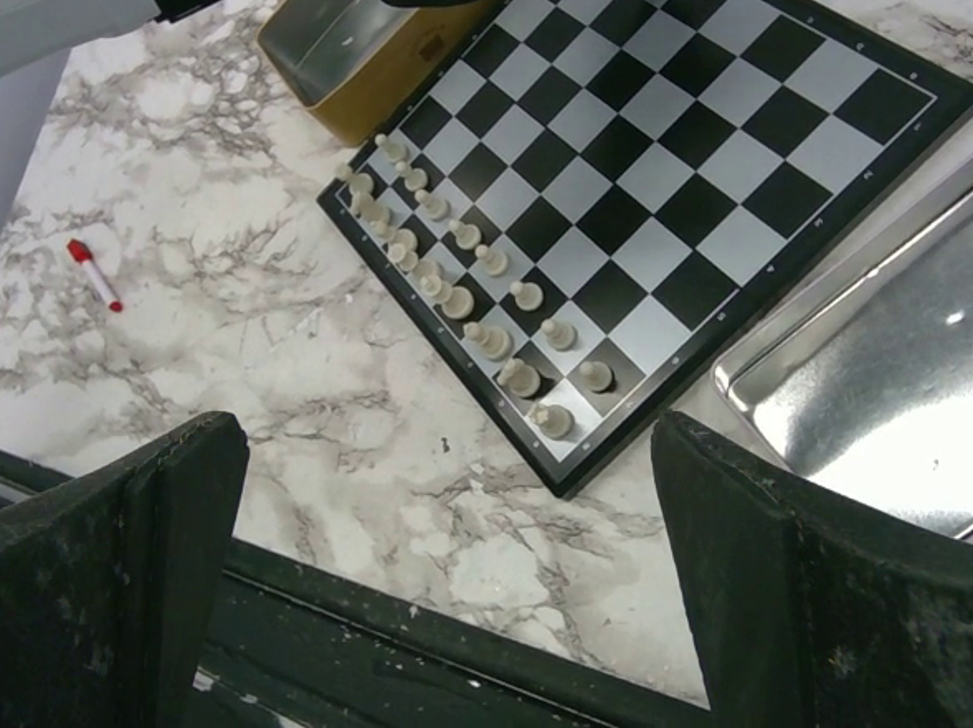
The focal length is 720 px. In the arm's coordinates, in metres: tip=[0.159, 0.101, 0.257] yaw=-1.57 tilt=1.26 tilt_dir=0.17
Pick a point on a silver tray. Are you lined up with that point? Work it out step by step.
Silver tray: pixel (958, 360)
Spot straight below the gripper: (688, 524)
Error right in the picture: about 0.127 m
Error up in the picture: about 0.064 m
Picture right, in the arm's axes = (cos(yaw), sin(yaw)) = (cos(-1.57), sin(-1.57)) = (0.001, -1.000)
Picture up, in the arm's axes = (-sin(yaw), cos(yaw)) = (1.000, 0.001)
Move = error right * picture right + error up * picture up = 0.127 * (0.001, -1.000) + 0.064 * (1.000, 0.001) = (0.064, -0.127) m
Goal = tip + move = (0.159, 0.101) + (0.064, -0.127) = (0.223, -0.026) m
Distance to move = sqrt(0.064^2 + (-0.127)^2) = 0.142 m
Lined up (within 0.02 m)? 0.142 >= 0.02, so no
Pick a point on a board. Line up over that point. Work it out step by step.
Board: pixel (663, 134)
Spot straight below the gripper: (688, 524)
Error right in the picture: about 0.013 m (as if seen from straight overhead; perspective puts the point's pixel left of the landing spot)
Error up in the picture: about 0.210 m
Picture right, in the arm's axes = (cos(yaw), sin(yaw)) = (cos(-1.57), sin(-1.57)) = (0.001, -1.000)
Picture up, in the arm's axes = (-sin(yaw), cos(yaw)) = (1.000, 0.001)
Move = error right * picture right + error up * picture up = 0.013 * (0.001, -1.000) + 0.210 * (1.000, 0.001) = (0.210, -0.013) m
Goal = tip + move = (0.159, 0.101) + (0.210, -0.013) = (0.369, 0.088) m
Distance to move = sqrt(0.210^2 + (-0.013)^2) = 0.210 m
Already lined up (within 0.02 m)? 0.210 >= 0.02, so no
